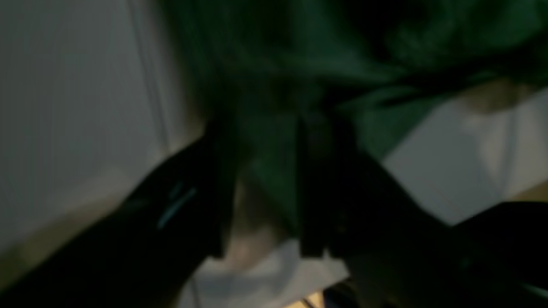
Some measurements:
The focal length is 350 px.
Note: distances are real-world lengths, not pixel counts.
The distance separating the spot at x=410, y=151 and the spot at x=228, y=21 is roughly 5 inches.
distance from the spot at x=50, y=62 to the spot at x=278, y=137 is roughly 3 inches
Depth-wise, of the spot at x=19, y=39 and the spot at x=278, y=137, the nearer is the spot at x=19, y=39.
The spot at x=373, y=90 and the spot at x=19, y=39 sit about 6 inches from each other.
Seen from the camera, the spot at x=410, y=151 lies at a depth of 8 inches.
